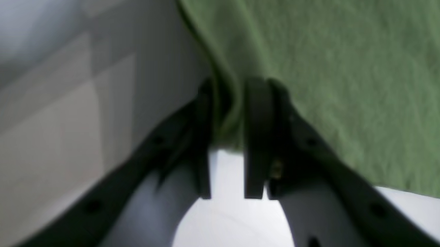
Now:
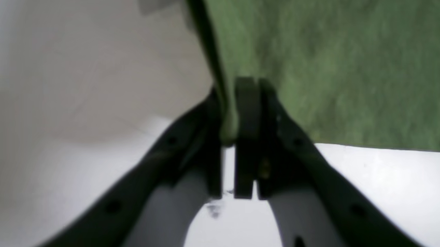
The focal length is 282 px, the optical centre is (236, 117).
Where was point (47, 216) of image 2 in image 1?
out of view
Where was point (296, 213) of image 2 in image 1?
on the gripper
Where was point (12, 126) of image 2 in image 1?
out of view
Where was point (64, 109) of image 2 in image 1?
out of view
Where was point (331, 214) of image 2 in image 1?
on the gripper
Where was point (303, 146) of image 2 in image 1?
on the gripper
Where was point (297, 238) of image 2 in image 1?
on the gripper
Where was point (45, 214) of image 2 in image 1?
out of view
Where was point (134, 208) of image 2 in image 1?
on the gripper
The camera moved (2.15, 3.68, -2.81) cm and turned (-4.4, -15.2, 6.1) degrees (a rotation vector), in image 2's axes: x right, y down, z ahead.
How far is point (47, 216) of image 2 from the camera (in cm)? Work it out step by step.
In image 1: out of view, so can't triangulate
Depth by eye ~ 12.7 cm
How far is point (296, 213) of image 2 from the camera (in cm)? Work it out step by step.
In image 1: it moves with the camera, so can't triangulate
Depth by eye ~ 8.1 cm
